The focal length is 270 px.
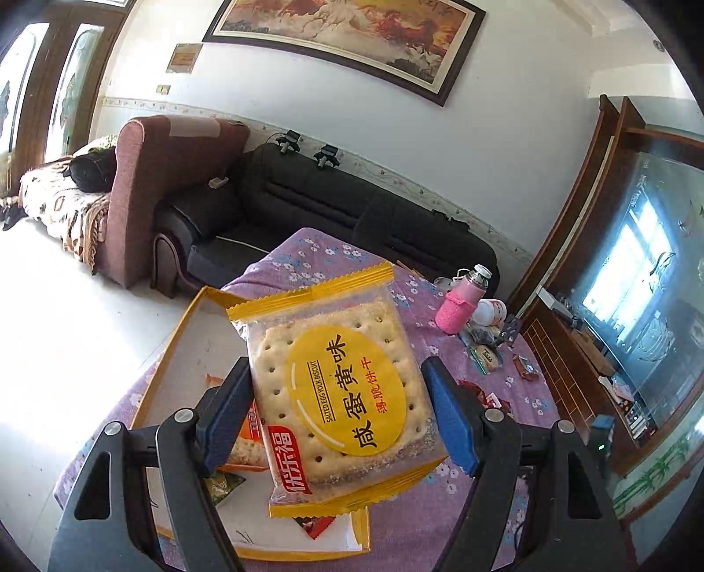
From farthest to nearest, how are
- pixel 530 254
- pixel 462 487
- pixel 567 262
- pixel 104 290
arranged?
1. pixel 530 254
2. pixel 567 262
3. pixel 104 290
4. pixel 462 487

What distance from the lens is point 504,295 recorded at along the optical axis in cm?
194.5

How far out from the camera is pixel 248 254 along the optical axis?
49.78 inches

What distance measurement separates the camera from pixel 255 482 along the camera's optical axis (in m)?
0.213

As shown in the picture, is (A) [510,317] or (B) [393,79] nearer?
(A) [510,317]

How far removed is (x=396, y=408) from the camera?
0.093 m

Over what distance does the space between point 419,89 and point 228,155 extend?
133.0cm

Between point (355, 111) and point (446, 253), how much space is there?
1.123 metres

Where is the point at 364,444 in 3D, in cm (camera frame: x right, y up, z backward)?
(0.9, -5.6, -8.6)

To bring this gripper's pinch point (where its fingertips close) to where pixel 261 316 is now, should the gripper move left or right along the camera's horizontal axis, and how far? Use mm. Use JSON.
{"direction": "left", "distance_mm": 34}

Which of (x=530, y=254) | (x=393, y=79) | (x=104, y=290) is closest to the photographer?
(x=104, y=290)

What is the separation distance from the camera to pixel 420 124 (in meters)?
1.508

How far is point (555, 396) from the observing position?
0.928 m

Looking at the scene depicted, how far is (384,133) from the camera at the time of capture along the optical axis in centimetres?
158.1

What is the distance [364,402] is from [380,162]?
1.840 metres

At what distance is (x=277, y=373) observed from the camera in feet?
0.332

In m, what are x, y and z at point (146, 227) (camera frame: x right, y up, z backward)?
(-0.991, 0.317, -1.123)

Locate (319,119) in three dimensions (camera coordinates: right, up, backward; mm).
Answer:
(-131, 1146, -1584)

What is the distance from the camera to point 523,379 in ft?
1.970

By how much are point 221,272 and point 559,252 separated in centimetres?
209.0

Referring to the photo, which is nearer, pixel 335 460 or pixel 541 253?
pixel 335 460

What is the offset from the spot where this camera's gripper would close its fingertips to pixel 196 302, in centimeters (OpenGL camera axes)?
(-19.3, 1.5, -20.2)

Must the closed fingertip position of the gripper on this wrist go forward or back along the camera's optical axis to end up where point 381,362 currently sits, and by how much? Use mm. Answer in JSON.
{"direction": "back", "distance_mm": 27}

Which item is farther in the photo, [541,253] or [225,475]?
[541,253]

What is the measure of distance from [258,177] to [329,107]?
690 millimetres

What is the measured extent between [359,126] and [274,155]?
0.595 meters

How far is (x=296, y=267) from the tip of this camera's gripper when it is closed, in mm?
495
